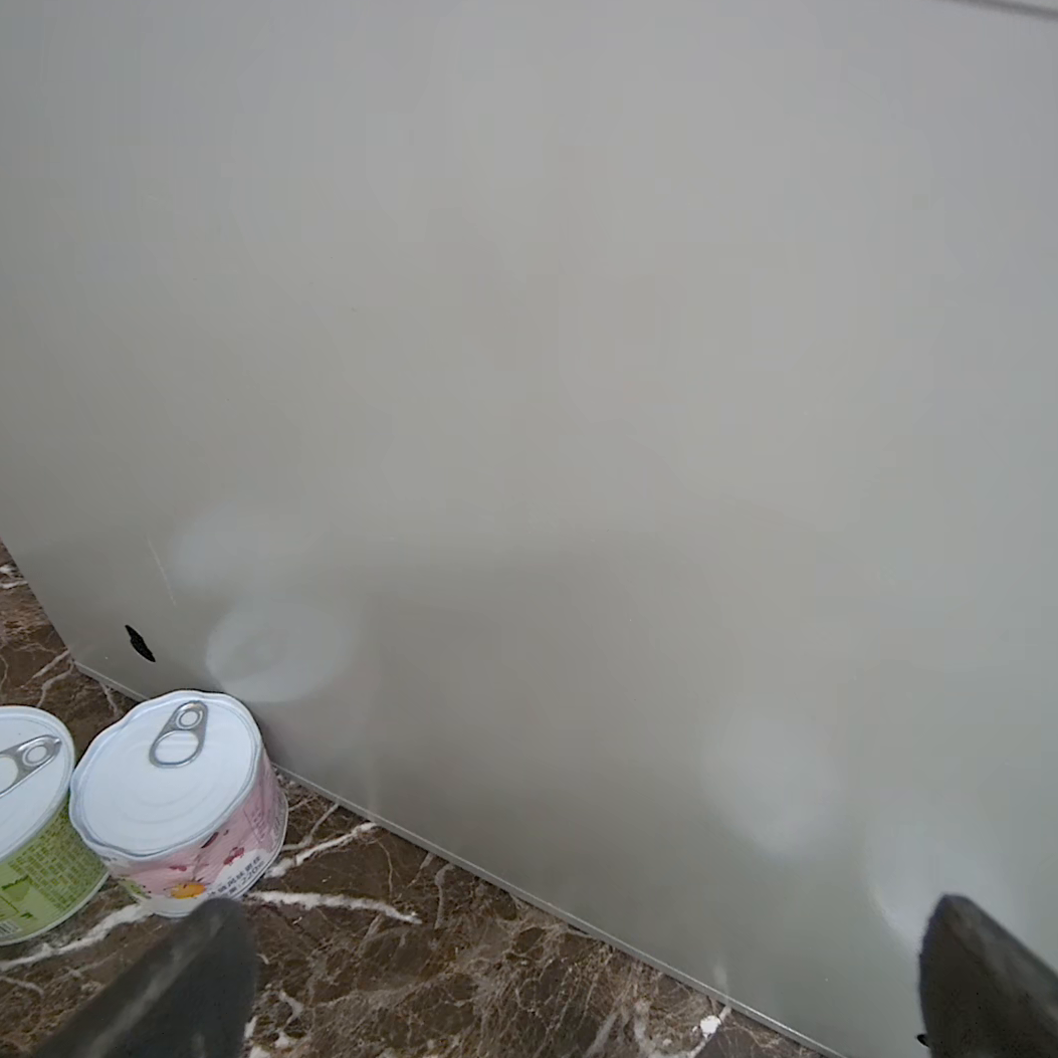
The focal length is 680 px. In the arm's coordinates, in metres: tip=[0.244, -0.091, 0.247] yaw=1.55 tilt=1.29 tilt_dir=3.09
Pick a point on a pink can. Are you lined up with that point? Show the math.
Pink can: pixel (181, 797)
Where the gripper would land if lowered vertically: below the image
Error right in the image ~ -0.148 m
Error up in the image ~ 0.114 m
Image right, in the arm's axes = (cos(yaw), sin(yaw)) = (cos(1.55), sin(1.55)) = (0.021, 1.000)
Image up, in the arm's axes = (-sin(yaw), cos(yaw)) = (-1.000, 0.021)
Move = error right * image right + error up * image up = -0.148 * (0.021, 1.000) + 0.114 * (-1.000, 0.021) = (-0.117, -0.146) m
Target = tip + move = (0.244, -0.091) + (-0.117, -0.146) = (0.127, -0.237) m
Distance to move = sqrt((-0.117)**2 + (-0.146)**2) = 0.187 m
Lined up (within 0.02 m)? 0.187 >= 0.02, so no
